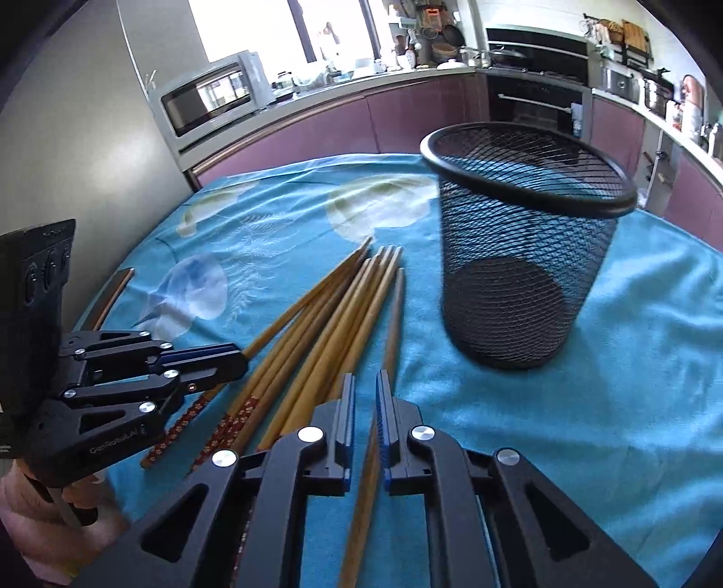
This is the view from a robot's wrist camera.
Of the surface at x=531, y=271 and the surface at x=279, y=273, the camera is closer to the surface at x=531, y=271.
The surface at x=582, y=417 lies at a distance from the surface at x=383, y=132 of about 48.9 inches.
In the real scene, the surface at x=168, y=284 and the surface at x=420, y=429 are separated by 12.2 inches, point to point.
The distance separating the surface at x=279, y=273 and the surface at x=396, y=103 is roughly 48.1 inches.
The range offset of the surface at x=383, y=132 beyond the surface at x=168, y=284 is 29.8 inches.
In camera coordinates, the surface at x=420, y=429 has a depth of 3.1 inches.
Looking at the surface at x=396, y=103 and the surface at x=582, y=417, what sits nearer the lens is the surface at x=582, y=417.
